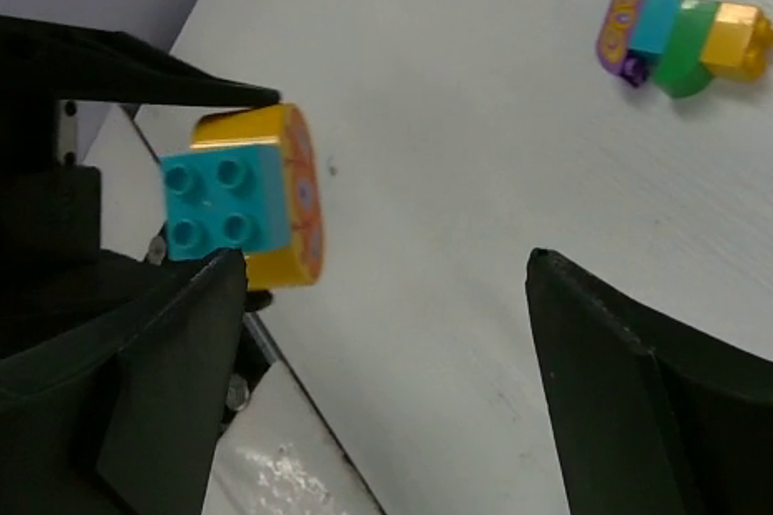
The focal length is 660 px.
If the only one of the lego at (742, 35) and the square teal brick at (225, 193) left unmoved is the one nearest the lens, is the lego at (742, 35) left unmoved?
no
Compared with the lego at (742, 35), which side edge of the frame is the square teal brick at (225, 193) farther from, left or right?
right
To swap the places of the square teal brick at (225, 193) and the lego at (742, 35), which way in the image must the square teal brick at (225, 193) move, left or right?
right
